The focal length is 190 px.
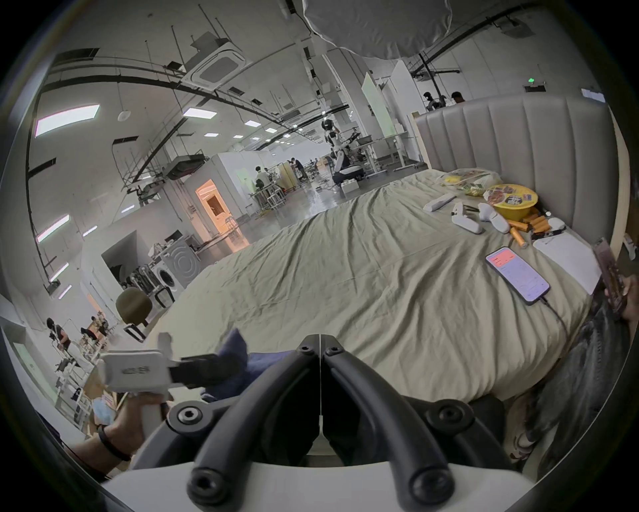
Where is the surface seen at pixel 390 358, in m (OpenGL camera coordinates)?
(0.119, -0.173, -0.277)

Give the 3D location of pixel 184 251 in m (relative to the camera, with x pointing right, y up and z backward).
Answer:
(-2.149, 0.070, -2.505)

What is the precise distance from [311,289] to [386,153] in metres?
5.681

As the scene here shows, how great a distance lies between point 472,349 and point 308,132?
318.40 inches

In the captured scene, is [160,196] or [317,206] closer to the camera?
[317,206]

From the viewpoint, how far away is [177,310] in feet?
3.054

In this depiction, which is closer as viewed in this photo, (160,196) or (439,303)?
(439,303)

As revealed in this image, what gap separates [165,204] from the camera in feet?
19.704

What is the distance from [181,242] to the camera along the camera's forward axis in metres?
2.494

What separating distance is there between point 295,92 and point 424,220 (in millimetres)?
8382

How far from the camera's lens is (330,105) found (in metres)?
5.743

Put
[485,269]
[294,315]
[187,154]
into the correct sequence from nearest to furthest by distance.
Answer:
[485,269] → [294,315] → [187,154]

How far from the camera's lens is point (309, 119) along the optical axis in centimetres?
634.6

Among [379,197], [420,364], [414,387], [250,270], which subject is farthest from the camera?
[379,197]

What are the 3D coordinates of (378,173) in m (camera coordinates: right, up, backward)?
(1.281, 1.801, -3.750)

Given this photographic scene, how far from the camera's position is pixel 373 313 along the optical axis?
1.227 ft

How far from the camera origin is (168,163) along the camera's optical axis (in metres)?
5.306

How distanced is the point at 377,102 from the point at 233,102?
4.078 meters

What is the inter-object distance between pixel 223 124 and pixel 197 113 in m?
3.409

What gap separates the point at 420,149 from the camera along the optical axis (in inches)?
109.19

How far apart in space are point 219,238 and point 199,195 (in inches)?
95.19

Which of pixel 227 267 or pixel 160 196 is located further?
pixel 160 196

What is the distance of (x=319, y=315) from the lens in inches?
17.34
